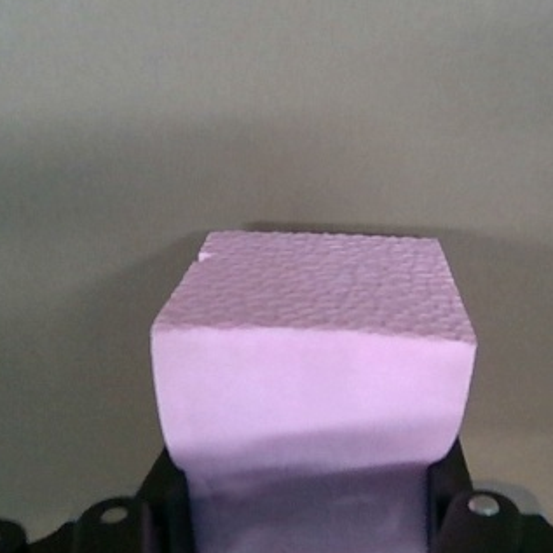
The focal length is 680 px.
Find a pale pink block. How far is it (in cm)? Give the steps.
Location: (313, 353)
Edge pixels: (161, 418), (459, 424)
Size in the image = sqrt((459 - 161)**2 + (424 - 418)**2) = 298 px
Actual size ~ 5.4 cm
Depth = focal length * actual size / size in the image = 680 * 5.4 / 298 = 12.3 cm
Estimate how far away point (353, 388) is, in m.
0.12
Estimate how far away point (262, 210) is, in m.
0.18
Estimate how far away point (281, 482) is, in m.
0.13
